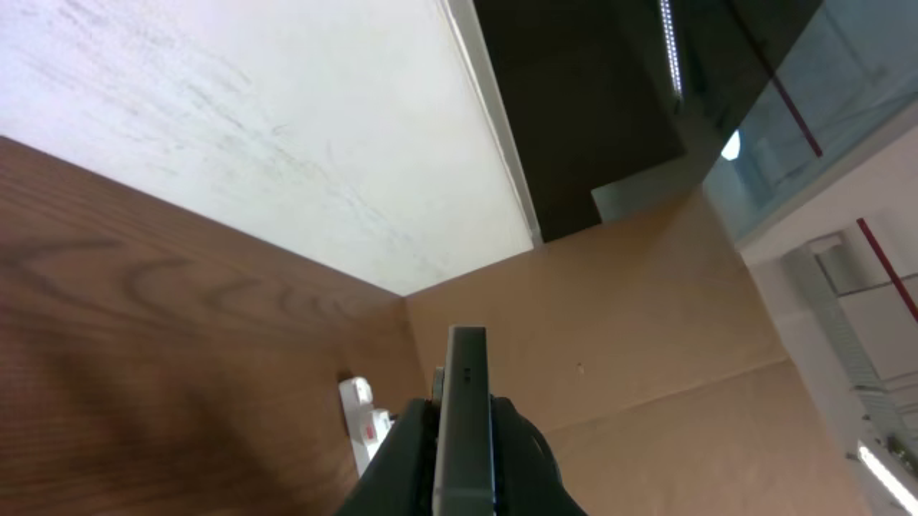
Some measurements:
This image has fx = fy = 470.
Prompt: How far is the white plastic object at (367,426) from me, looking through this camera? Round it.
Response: Somewhere near 70 centimetres.

